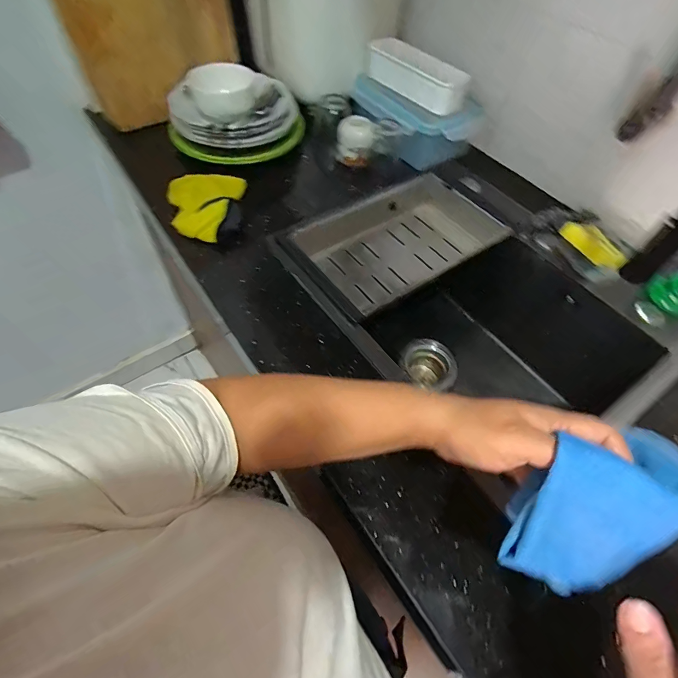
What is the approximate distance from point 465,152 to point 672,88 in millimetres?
320

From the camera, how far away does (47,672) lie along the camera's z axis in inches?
5.95

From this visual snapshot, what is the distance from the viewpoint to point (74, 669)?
0.156 meters

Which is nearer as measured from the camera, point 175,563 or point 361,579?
point 175,563

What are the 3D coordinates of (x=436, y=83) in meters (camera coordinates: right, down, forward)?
(0.172, -0.449, 0.682)

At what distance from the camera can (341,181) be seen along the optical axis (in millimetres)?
714

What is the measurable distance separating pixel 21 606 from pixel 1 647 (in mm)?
13

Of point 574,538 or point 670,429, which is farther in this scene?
point 670,429

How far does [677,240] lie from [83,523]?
1.680 feet

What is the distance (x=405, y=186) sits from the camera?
2.313 feet

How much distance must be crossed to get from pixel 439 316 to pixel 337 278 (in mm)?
216

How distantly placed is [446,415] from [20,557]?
23.9 centimetres

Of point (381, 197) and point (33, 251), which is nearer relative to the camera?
point (381, 197)

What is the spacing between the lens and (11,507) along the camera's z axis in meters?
0.174

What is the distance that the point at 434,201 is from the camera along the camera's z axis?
74.3 cm

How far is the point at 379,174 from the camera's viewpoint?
0.756m

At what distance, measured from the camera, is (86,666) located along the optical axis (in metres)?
0.159

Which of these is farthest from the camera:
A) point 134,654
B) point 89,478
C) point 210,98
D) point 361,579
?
point 361,579

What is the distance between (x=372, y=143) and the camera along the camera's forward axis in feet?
2.304

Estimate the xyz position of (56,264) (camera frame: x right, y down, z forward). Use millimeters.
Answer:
(-715, -187, 979)

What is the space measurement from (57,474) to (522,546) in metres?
0.266

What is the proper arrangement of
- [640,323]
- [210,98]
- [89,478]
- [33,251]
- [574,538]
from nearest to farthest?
1. [89,478]
2. [574,538]
3. [640,323]
4. [210,98]
5. [33,251]

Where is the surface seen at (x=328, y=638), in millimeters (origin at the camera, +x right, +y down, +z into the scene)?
(-7, 190, 245)
